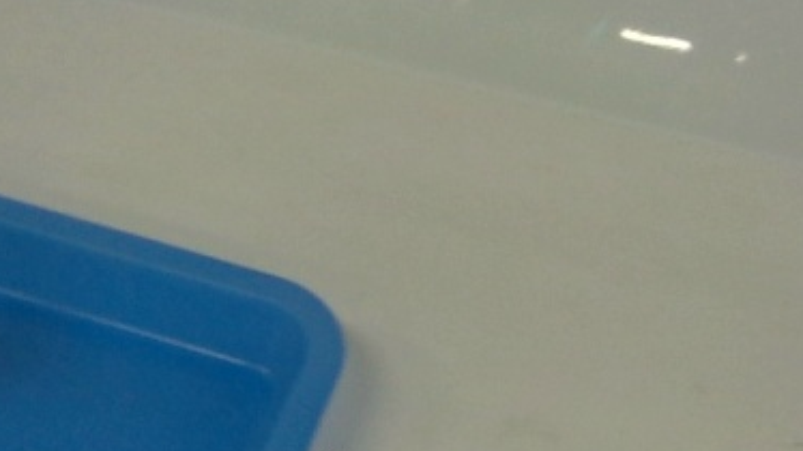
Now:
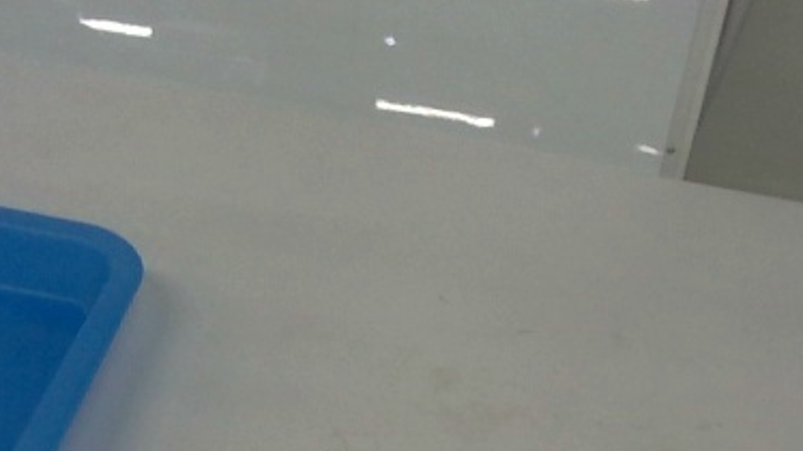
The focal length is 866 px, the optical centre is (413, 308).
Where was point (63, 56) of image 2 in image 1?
[261, 24]
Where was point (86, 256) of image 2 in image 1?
[279, 319]
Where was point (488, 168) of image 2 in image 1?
[751, 188]
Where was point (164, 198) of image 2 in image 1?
[367, 220]
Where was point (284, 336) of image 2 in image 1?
[504, 427]
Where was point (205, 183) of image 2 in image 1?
[414, 200]
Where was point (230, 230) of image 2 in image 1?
[443, 269]
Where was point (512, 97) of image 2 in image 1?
[788, 96]
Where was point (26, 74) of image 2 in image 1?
[221, 45]
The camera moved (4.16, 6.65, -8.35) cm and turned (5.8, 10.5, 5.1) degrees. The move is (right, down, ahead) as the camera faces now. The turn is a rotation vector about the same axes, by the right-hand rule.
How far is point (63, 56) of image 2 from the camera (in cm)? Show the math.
In image 1: (261, 24)
Lens distortion: small
With the camera's turn undone = (261, 24) rotated by (-5.8, -10.5, -5.1) degrees = (75, 128)
Shift in y = 128 - 56 = 72 px
Pixels from centre = 128 - 308 = -180 px
Depth = (focal length · move down - pixels from centre · move ahead) / shift = (866 · 6.65 - (-180) · (-8.35)) / 72 = (5758.9 - 1503) / 72 = 4255.9 / 72 = 59.1 cm
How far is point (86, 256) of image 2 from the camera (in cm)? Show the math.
In image 1: (279, 319)
Lens distortion: small
With the camera's turn undone = (279, 319) rotated by (-5.8, -10.5, -5.1) degrees = (114, 430)
Shift in y = 430 - 256 = 174 px
Pixels from centre = 430 - 308 = 122 px
Depth = (focal length · move down - pixels from centre · move ahead) / shift = (866 · 6.65 - 122 · (-8.35)) / 174 = (5758.9 - (-1018.7)) / 174 = 6777.6 / 174 = 39.0 cm
